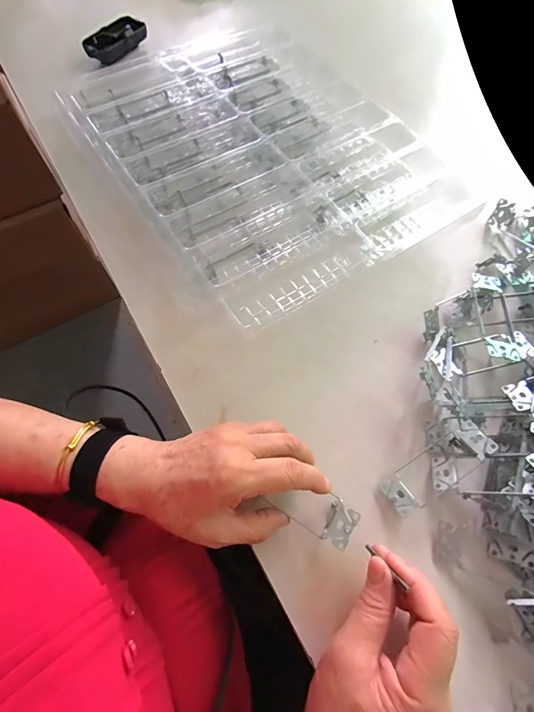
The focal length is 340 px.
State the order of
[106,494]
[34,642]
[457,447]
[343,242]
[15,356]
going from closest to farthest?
[34,642]
[106,494]
[457,447]
[343,242]
[15,356]

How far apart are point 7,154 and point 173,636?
953 mm

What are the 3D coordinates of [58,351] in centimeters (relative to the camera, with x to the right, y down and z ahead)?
(-83.2, -1.6, 135.6)

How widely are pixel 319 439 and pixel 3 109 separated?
869 millimetres

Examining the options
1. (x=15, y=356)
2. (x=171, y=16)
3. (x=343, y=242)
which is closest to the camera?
(x=343, y=242)

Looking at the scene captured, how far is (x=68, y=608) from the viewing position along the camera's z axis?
183 mm

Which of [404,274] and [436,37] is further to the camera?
[436,37]

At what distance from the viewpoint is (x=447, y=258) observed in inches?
16.40

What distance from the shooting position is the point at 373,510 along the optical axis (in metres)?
0.31

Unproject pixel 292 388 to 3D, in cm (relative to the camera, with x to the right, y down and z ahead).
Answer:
(2.6, 3.3, 35.0)

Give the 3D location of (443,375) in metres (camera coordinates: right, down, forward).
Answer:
(0.175, 0.019, 0.337)

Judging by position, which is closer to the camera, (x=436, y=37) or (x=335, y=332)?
(x=335, y=332)

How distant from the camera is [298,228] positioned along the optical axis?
0.40 metres

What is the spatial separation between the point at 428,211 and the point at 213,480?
388 mm

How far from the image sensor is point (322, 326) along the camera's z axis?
14.39 inches

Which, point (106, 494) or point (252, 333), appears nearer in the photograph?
point (106, 494)

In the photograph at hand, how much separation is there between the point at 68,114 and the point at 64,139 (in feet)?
0.20

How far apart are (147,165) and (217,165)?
86mm

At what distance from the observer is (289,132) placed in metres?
0.44

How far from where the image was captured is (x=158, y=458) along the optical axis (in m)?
0.27

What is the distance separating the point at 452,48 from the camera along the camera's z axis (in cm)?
65.3

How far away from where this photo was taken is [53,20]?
2.323 ft

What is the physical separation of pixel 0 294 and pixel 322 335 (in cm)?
110.8
